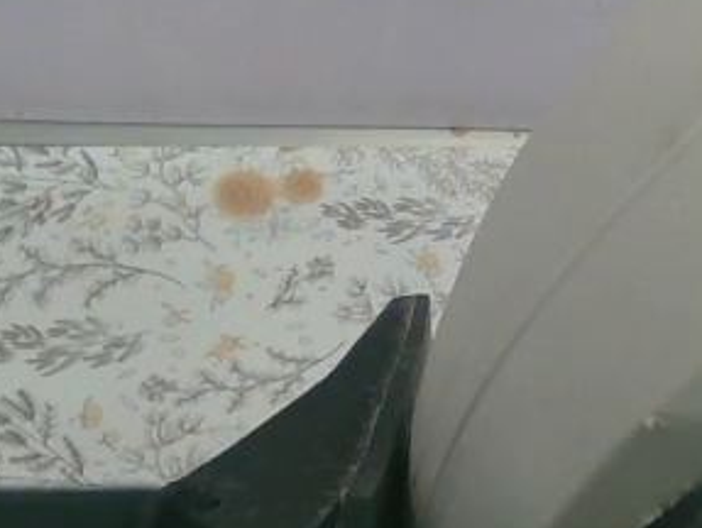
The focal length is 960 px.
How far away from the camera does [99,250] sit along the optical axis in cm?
65.6

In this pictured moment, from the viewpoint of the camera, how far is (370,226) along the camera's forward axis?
2.216ft

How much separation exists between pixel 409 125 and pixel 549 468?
68.2 cm

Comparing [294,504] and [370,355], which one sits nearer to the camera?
[294,504]

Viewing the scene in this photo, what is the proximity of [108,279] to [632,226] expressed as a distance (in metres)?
0.606

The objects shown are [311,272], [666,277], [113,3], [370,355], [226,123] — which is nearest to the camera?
[666,277]

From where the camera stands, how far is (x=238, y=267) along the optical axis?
656 millimetres

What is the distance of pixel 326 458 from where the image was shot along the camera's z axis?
0.277 feet

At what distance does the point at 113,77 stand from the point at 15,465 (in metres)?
0.263

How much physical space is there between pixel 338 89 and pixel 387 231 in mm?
111

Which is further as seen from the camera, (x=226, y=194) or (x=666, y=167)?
(x=226, y=194)

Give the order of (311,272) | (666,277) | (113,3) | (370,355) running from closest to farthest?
(666,277)
(370,355)
(113,3)
(311,272)

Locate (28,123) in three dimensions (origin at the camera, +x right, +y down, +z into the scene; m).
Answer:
(-0.225, -0.100, 0.704)

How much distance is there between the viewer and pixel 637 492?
0.214ft

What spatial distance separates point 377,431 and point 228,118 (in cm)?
65.2

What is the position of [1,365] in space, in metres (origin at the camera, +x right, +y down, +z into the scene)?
(-0.211, 0.061, 0.619)

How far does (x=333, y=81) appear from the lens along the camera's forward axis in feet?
2.266

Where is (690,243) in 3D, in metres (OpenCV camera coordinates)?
(0.023, -0.001, 0.063)

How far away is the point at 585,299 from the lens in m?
0.069

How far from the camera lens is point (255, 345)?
0.632 meters

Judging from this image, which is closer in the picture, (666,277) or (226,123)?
(666,277)

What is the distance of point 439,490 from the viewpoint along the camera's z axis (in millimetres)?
81
